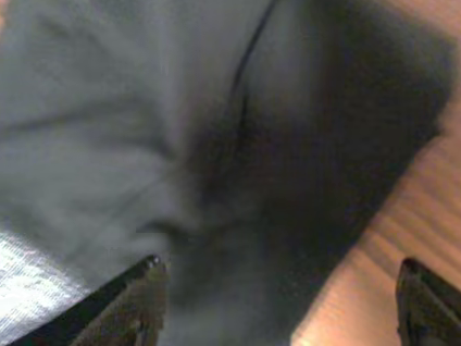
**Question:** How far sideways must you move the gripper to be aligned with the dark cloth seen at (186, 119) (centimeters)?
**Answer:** left: 4.4 cm

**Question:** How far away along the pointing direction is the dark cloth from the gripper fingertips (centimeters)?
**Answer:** 9.0 cm

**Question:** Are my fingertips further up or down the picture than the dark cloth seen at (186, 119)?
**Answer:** down

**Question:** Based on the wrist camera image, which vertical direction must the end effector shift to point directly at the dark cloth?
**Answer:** up

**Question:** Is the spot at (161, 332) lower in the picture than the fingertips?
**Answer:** yes

